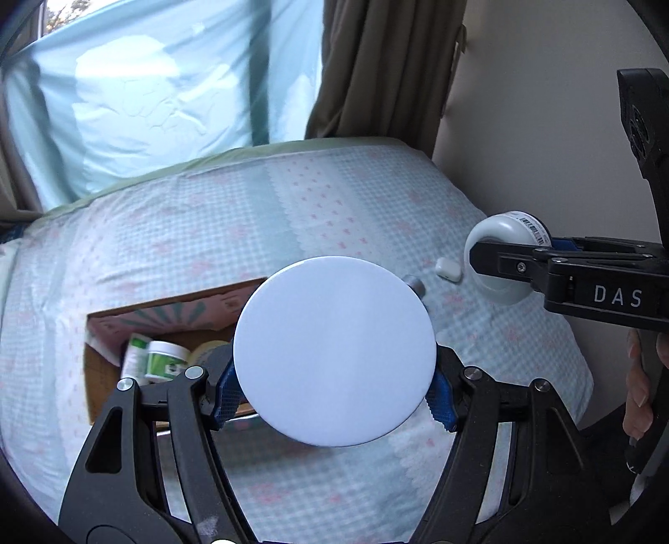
Relative to the camera, the round white-lidded jar at <335, 351> sits at a depth of 3.0 inches.
distance from the point at <440, 260> to the round white-lidded jar at <335, 351> is roughly 18.9 inches
The point at <440, 260> is more remote from the camera than the point at <422, 345> by 16.7 inches.
